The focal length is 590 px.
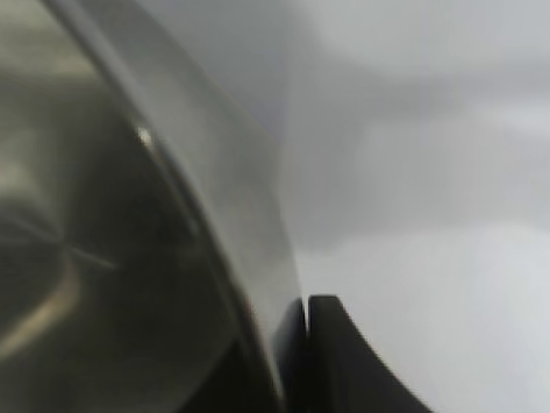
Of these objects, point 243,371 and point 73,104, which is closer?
point 243,371

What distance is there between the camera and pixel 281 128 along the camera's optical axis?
6.60 inches

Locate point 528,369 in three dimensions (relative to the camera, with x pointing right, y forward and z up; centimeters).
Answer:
(6.8, 16.3, -4.4)

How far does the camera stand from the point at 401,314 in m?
0.171

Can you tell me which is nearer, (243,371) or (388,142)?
(243,371)

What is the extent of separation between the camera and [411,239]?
0.164 meters

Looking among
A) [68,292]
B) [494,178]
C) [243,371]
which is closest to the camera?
[243,371]

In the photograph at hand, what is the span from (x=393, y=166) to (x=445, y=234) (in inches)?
0.90

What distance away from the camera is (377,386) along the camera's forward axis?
0.084 meters

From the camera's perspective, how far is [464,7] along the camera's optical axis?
5.75 inches

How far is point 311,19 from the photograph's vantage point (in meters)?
0.158

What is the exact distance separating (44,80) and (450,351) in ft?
0.457

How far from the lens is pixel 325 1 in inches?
6.14

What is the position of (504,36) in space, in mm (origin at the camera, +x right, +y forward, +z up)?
(56, 145, 42)

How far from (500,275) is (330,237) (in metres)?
0.046

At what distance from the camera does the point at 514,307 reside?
160 mm

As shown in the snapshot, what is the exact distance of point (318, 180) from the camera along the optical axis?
168 millimetres

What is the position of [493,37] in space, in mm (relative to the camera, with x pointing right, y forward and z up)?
(54, 146, 42)

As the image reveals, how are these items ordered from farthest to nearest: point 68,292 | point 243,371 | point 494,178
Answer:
point 68,292, point 494,178, point 243,371

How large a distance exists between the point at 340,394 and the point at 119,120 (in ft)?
0.384

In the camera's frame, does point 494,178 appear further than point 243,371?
Yes
